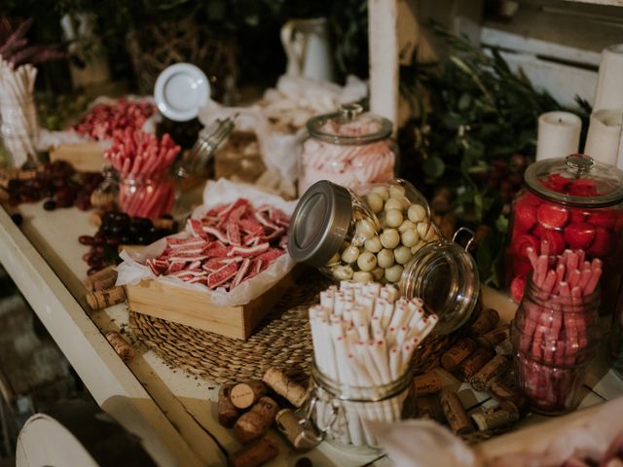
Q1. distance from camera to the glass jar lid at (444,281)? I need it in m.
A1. 1.071

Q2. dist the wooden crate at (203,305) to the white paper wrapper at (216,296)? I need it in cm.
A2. 3.3

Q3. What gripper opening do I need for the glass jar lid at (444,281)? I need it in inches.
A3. 3.7

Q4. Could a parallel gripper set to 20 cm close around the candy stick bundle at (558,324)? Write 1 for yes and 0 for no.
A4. 1

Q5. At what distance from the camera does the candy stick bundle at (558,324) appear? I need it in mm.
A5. 974

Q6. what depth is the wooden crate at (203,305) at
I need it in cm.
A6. 110.8

